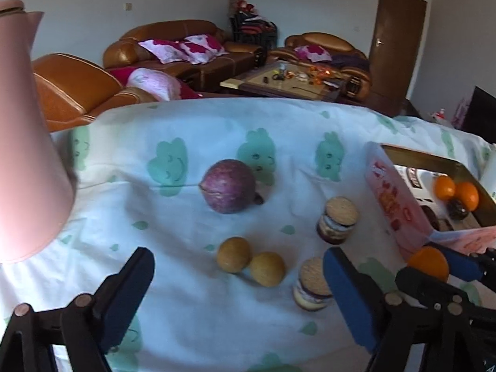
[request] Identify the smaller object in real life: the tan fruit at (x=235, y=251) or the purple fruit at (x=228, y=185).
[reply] tan fruit
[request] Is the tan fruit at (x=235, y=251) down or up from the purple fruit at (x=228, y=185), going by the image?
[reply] down
